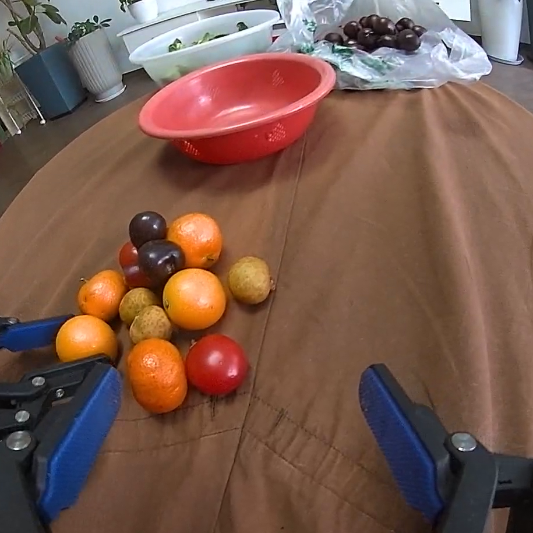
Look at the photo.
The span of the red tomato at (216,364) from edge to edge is 0.03 metres.
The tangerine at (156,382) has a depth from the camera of 0.16 metres.
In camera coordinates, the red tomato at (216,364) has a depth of 0.17 metres.
